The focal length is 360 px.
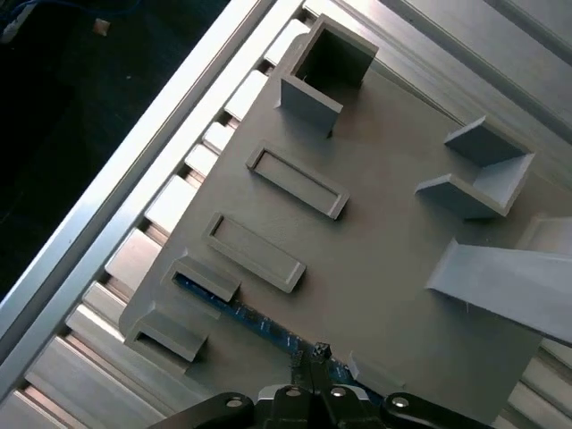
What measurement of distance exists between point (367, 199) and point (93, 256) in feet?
0.543

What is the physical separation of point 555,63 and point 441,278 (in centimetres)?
15.2

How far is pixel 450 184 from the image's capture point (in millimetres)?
169

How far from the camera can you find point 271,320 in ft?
0.665

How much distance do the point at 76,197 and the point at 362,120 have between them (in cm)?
105.7

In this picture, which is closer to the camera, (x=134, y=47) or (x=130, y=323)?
(x=130, y=323)

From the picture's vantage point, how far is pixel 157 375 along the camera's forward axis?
20.8cm

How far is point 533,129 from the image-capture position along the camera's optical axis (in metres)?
0.215

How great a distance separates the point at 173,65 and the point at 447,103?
1012 millimetres

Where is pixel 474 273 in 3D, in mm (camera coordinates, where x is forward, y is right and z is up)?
(171, 92, -27)

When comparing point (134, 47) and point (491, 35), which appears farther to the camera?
point (134, 47)

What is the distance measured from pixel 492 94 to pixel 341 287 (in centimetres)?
15.0

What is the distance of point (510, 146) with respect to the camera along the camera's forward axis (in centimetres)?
17.0

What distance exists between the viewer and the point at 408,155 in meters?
0.206

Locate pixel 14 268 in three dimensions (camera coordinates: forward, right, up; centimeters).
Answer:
(103.3, -79.7, -14.6)

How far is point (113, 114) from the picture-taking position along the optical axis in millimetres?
1041

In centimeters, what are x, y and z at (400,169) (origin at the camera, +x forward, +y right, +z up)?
(20.6, 6.8, 2.9)

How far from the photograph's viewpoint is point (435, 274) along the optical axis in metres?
0.204

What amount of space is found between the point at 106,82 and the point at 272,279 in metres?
1.091

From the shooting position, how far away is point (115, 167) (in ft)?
0.689

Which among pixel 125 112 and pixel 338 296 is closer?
pixel 338 296
